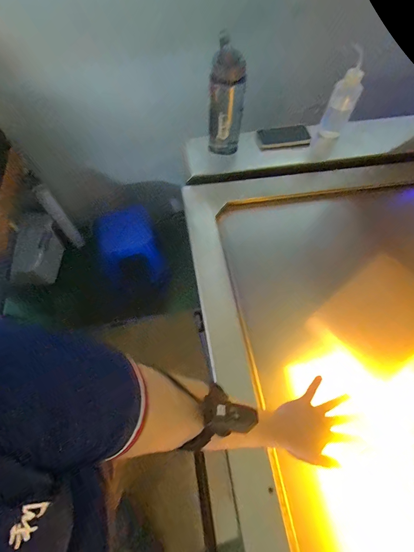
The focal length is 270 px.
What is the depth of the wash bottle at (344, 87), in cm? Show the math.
Opposite edges: (361, 47), (320, 137)
True size ≈ 28.2 cm
Apparent size = √((361 - 320)² + (137 - 47)²) = 99 px
Depth = focal length · true size / apparent size = 270 · 28.2 / 99 = 76.9 cm
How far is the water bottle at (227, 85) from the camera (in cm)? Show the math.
Opposite edges: (227, 33), (223, 154)
True size ≈ 32.6 cm
Apparent size = √((227 - 223)² + (154 - 33)²) = 121 px
Depth = focal length · true size / apparent size = 270 · 32.6 / 121 = 72.7 cm
